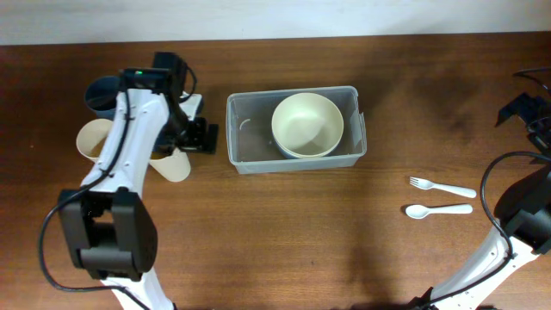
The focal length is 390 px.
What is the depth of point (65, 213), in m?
0.456
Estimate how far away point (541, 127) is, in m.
0.725
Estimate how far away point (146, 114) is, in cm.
54.8
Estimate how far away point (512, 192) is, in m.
0.588
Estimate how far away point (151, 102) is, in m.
0.560
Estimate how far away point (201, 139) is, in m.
0.751
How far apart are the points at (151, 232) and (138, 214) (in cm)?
5.7
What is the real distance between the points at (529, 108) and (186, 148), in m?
0.660
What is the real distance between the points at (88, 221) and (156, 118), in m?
0.167
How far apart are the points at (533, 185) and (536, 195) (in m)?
0.014
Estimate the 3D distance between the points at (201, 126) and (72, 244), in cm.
34.5
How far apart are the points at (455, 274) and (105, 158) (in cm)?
59.1
